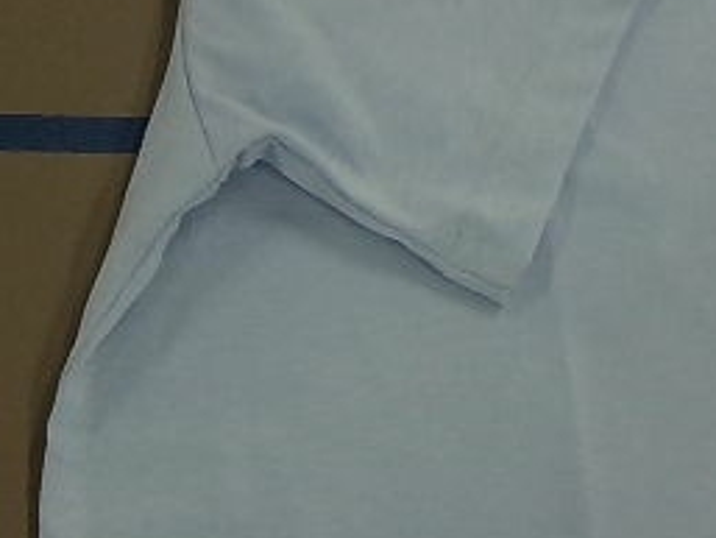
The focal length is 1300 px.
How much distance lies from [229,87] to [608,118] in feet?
0.36

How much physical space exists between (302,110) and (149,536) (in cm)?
11.7

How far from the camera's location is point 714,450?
1.173 ft

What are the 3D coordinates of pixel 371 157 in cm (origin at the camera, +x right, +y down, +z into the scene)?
(0.4, -3.0, 34.8)

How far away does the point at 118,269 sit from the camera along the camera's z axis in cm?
32.1

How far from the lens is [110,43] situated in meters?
0.34

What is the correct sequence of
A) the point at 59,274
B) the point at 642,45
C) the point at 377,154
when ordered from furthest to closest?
the point at 642,45, the point at 377,154, the point at 59,274

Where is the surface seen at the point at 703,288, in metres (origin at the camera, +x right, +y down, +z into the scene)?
(0.095, 0.005, 0.368)

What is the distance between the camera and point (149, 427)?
0.32 meters

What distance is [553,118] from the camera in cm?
36.8

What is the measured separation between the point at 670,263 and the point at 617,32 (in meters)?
0.07

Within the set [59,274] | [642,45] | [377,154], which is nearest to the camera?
[59,274]

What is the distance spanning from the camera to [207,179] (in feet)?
1.09

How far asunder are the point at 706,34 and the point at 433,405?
0.14 metres

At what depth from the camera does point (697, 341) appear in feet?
1.19

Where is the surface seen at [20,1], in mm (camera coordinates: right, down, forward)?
(-90, -71, 336)

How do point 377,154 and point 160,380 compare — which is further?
point 377,154

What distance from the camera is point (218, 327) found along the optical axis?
32.8 cm

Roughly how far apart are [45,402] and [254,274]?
0.202 feet

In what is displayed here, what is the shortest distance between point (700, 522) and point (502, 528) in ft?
0.18

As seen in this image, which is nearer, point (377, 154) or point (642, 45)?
point (377, 154)

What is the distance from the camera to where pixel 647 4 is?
387 mm
